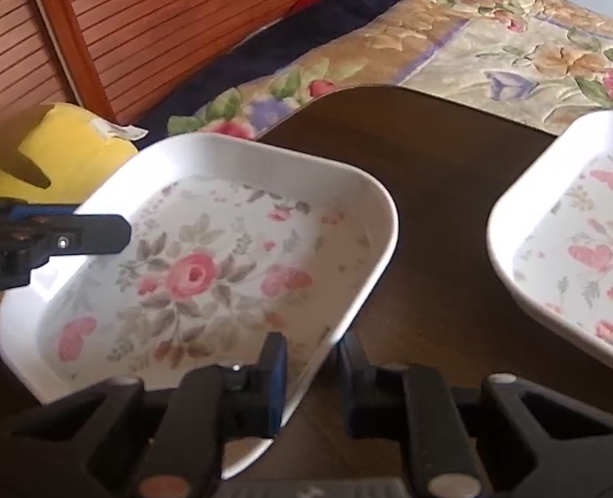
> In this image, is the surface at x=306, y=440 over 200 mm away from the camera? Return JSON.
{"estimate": false}
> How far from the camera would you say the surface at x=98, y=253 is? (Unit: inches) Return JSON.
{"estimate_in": 7.1}
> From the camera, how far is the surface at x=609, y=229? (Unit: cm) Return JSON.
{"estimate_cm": 18.3}
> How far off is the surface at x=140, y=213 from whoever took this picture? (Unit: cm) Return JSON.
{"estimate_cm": 20.0}
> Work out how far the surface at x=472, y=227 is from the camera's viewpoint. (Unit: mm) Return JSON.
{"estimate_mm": 207}
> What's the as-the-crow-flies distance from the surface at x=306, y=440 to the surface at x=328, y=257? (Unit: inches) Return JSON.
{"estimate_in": 2.5}
